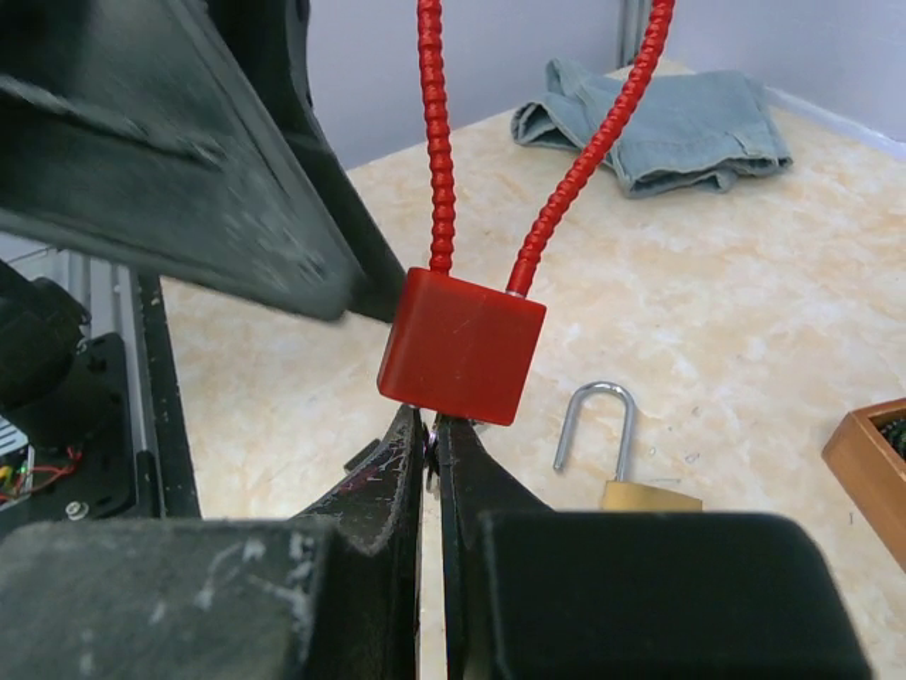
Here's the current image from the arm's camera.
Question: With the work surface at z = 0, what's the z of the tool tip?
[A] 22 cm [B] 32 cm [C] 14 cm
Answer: A

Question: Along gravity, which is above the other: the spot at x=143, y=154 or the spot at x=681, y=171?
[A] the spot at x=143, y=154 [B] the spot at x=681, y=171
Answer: A

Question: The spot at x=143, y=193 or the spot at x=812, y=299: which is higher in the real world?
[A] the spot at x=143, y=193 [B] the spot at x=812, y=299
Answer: A

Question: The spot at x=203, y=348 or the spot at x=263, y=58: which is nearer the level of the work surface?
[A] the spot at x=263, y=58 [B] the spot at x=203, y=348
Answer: B

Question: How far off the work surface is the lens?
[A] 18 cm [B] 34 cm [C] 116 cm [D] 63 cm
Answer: B

